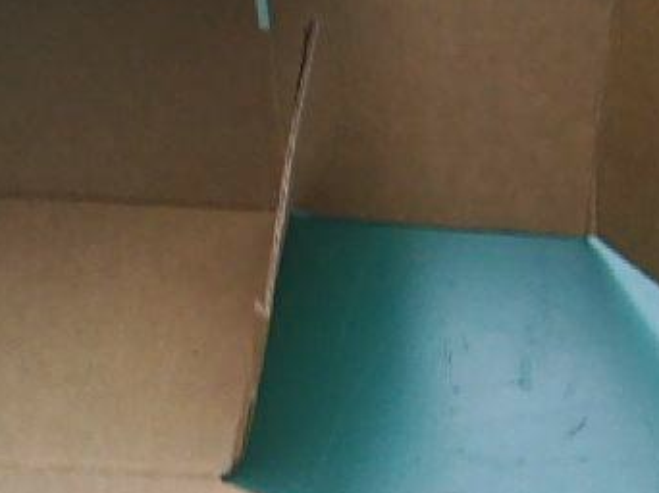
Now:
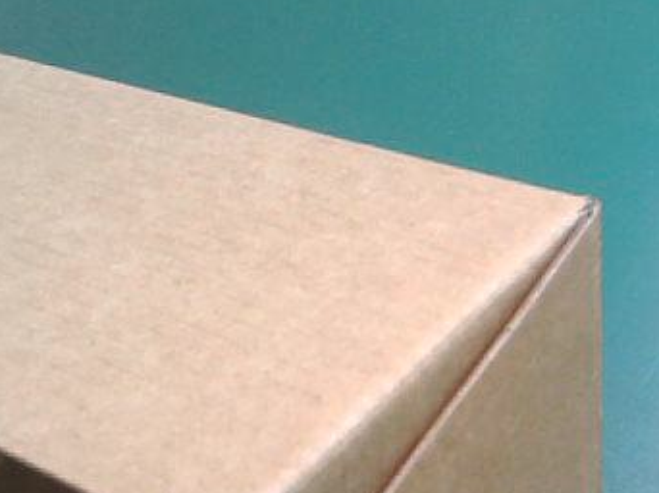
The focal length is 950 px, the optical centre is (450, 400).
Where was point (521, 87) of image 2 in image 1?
out of view
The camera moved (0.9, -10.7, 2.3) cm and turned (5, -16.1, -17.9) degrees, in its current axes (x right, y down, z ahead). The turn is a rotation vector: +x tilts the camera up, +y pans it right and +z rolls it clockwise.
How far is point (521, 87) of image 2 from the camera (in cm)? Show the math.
Same point in image 1: out of view, so can't triangulate
Depth by eye ≈ 47.9 cm
